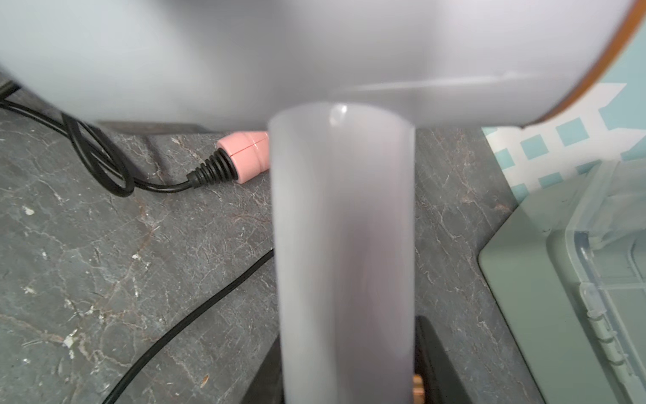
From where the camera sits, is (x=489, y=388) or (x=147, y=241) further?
(x=489, y=388)

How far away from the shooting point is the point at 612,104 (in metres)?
0.323

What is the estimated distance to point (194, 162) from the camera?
8.81 inches

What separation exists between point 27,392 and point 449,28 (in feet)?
0.779

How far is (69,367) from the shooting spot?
0.567 feet

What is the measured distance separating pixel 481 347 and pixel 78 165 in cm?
39.2

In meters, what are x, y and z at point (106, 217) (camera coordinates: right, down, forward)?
(-0.135, 0.008, 0.194)

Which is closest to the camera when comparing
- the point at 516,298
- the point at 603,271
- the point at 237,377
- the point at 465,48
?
the point at 465,48

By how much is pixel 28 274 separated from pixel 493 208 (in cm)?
45.4

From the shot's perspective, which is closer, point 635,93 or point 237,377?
point 237,377

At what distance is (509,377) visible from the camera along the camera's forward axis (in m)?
0.323

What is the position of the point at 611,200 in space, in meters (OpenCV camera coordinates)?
(0.289, -0.002, 0.262)

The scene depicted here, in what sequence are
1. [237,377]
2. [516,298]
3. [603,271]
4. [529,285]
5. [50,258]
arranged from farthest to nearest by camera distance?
[516,298], [529,285], [603,271], [237,377], [50,258]

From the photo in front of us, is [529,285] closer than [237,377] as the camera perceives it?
No

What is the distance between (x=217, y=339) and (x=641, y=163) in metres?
0.462

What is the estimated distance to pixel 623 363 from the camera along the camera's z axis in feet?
0.752

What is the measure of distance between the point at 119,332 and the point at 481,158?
43.3 cm

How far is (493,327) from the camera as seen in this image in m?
0.330

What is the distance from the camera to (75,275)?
0.182 m

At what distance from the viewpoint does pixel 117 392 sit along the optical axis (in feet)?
0.586

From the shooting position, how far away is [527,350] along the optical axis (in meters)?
0.322

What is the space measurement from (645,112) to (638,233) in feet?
0.661

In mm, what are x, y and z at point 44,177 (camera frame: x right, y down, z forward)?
(-164, -14, 184)
